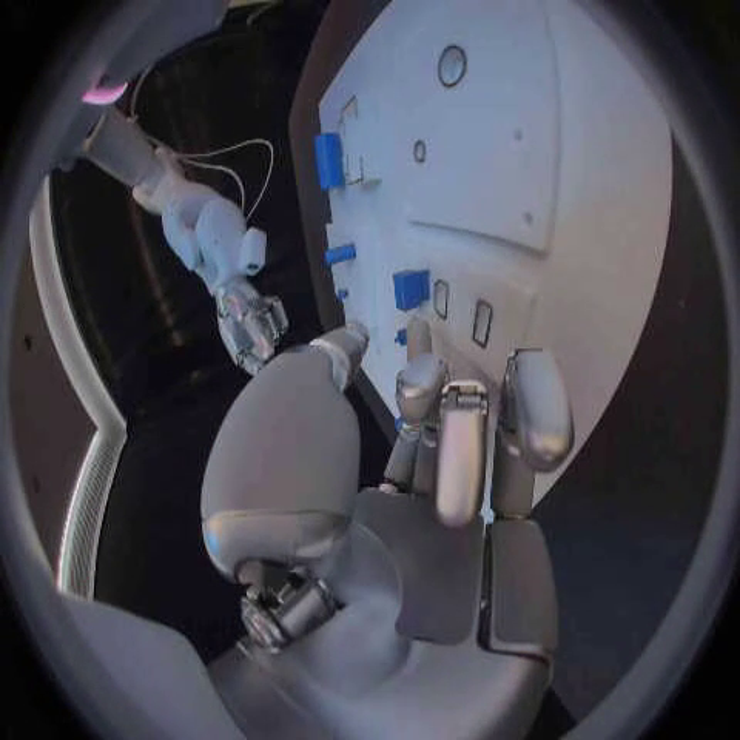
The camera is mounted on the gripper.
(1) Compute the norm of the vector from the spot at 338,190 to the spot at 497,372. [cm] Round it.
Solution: Approximately 28 cm
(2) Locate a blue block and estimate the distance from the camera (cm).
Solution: 410,287, 14 cm
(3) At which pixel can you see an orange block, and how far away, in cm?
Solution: Orange block not found
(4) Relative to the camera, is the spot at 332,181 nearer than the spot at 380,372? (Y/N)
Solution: Y
